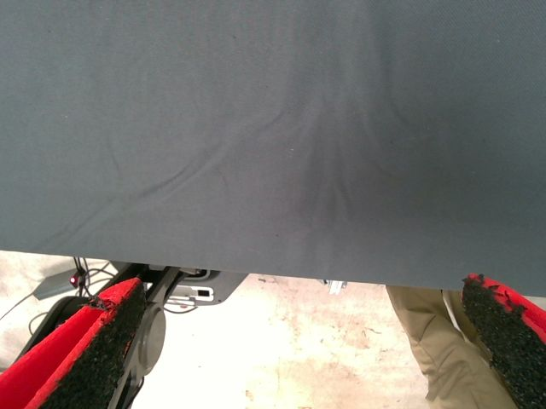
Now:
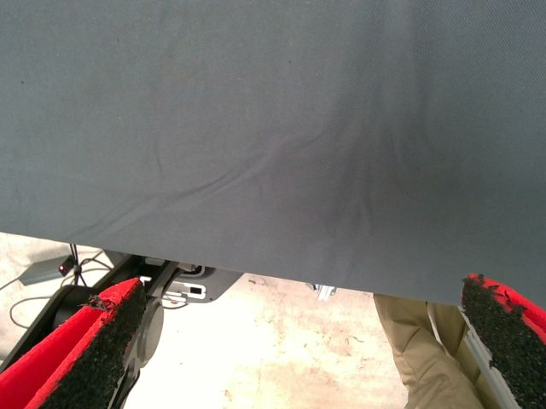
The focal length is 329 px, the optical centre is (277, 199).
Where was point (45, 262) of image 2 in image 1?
[57, 276]
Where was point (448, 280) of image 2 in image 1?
[440, 263]
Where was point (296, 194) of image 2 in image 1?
[263, 182]
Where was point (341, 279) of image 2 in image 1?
[325, 270]
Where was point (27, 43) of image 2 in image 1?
out of view
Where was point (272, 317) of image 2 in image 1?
[286, 314]
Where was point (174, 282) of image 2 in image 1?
[179, 286]
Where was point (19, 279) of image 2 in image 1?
[33, 293]
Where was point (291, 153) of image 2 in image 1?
[251, 138]
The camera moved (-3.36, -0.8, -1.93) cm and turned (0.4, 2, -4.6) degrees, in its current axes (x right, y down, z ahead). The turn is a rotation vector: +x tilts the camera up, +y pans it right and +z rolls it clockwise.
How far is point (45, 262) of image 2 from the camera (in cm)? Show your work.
Same point in image 1: (57, 276)
Lens distortion: small
With the camera's turn undone = (57, 276) rotated by (-0.4, -2, 4.6) degrees = (34, 262)
Parallax in x = 34 - 45 = -11 px
Pixels from centre = 34 - 277 = -243 px
Depth = (focal length * move right - pixels from centre * move ahead) / parallax = (329 * (-3.36) - (-243) * (-1.93)) / (-11) = (-1105.44 - 468.99) / (-11) = -1574.43 / (-11) = 143.1 cm
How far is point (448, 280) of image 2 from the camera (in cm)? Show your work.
Same point in image 1: (440, 263)
Lens distortion: small
With the camera's turn undone = (440, 263) rotated by (-0.4, -2, 4.6) degrees = (421, 277)
Parallax in x = 421 - 448 = -27 px
Pixels from centre = 421 - 277 = 144 px
Depth = (focal length * move right - pixels from centre * move ahead) / parallax = (329 * (-3.36) - 144 * (-1.93)) / (-27) = (-1105.44 - (-277.92)) / (-27) = -827.52 / (-27) = 30.6 cm
